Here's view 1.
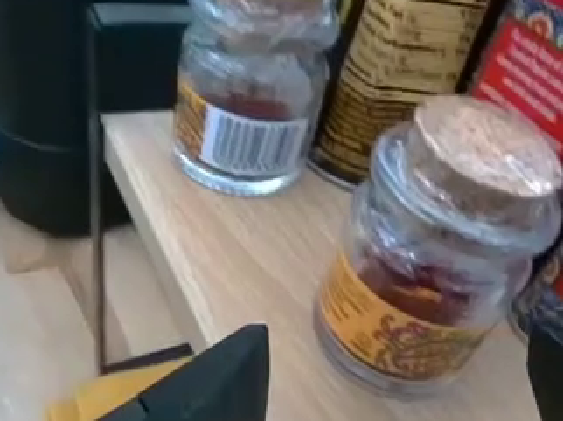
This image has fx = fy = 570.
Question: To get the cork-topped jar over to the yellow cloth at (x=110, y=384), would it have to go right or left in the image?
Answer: left

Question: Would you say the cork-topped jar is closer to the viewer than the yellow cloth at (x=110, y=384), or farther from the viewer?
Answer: closer

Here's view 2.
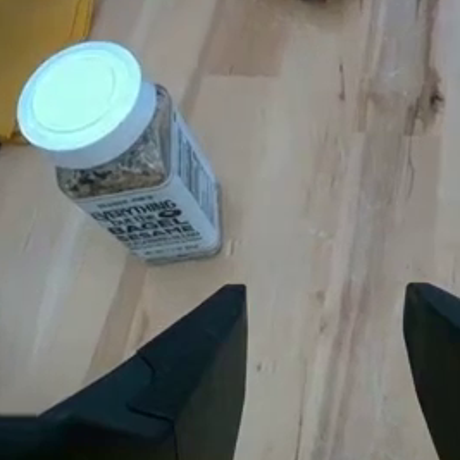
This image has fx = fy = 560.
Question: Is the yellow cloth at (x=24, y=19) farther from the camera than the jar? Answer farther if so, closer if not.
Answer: farther

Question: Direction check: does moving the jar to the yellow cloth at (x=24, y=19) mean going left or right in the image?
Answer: left

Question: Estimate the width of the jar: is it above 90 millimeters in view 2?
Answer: no

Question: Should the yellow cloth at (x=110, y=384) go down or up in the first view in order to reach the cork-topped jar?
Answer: up

